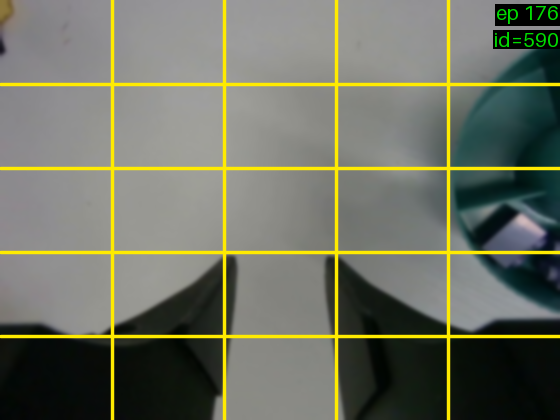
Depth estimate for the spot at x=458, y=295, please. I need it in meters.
~0.279 metres
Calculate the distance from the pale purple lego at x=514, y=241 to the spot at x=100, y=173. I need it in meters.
~0.433 metres
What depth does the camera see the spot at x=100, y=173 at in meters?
~0.423 metres
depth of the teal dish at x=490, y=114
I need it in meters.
~0.235 metres
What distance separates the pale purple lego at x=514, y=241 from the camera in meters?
~0.210 metres
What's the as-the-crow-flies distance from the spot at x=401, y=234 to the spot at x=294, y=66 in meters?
~0.176 metres
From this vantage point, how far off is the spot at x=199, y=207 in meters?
~0.369 metres
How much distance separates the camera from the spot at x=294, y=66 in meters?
~0.311 metres
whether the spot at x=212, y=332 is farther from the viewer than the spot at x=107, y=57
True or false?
false
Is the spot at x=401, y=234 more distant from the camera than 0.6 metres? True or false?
false
